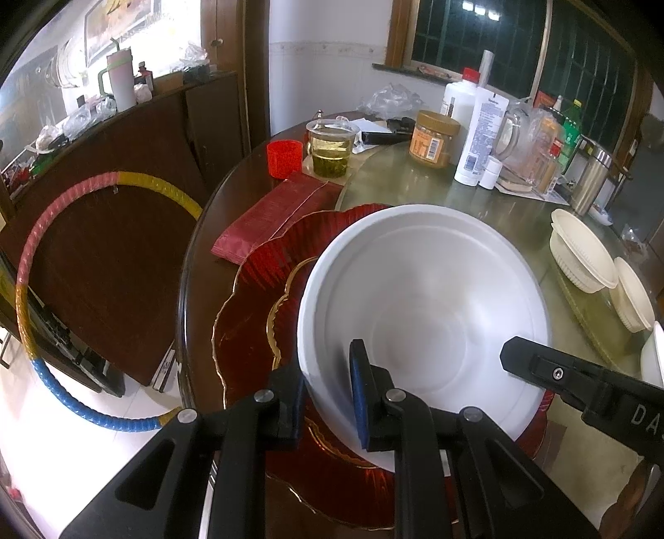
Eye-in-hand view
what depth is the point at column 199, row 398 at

16 cm

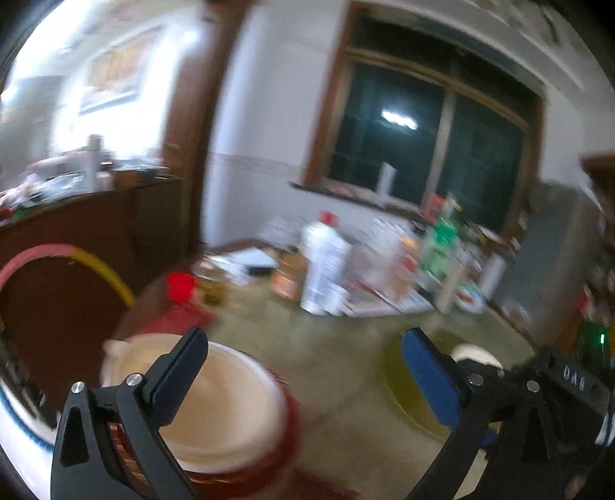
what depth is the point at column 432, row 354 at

8 cm

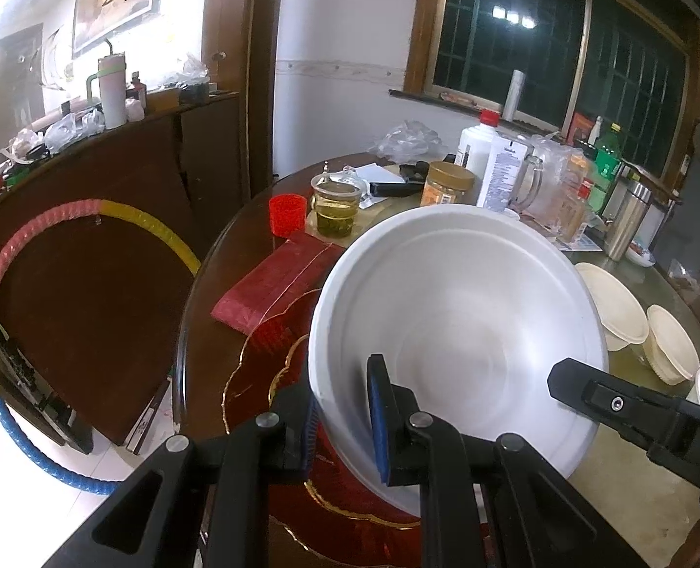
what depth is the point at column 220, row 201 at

129 cm

